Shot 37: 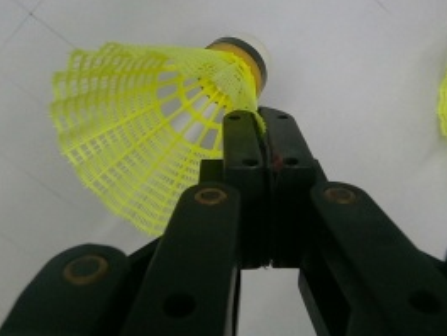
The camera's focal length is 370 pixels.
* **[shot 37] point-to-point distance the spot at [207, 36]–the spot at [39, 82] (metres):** 0.083
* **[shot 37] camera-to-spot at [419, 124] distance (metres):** 0.202
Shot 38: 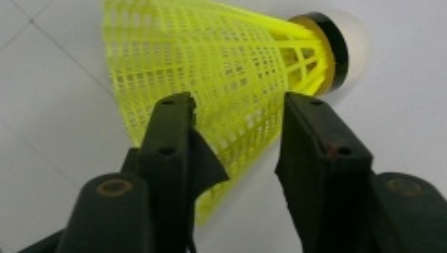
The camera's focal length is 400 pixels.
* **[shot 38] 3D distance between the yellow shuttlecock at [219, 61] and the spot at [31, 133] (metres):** 0.068
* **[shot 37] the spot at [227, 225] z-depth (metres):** 0.070
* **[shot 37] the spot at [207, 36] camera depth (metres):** 0.184
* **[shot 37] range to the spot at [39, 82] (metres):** 0.174
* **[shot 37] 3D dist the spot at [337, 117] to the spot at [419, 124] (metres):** 0.049
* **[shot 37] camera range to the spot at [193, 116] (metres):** 0.181
